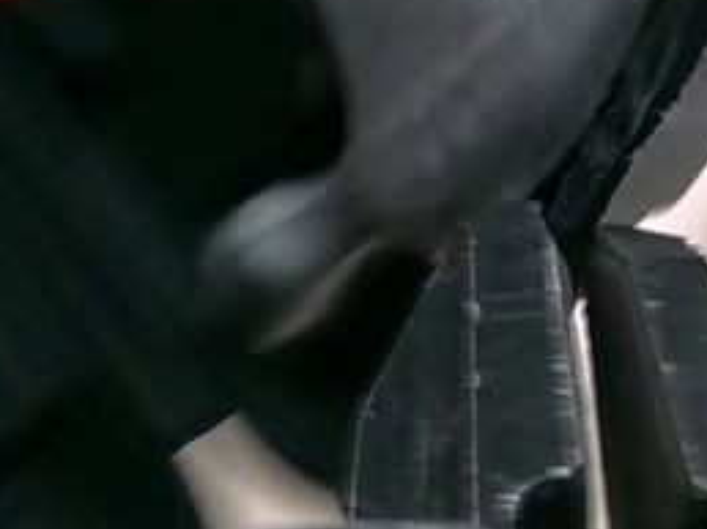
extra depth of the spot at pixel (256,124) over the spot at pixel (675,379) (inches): 3.2
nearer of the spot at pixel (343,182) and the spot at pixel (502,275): spot at pixel (502,275)
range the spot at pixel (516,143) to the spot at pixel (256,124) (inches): 1.7
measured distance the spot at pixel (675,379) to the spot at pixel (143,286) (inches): 3.8
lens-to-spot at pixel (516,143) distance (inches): 4.9
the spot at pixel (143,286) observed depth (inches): 6.1
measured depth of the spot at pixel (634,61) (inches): 4.6
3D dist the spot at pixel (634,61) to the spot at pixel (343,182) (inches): 1.5
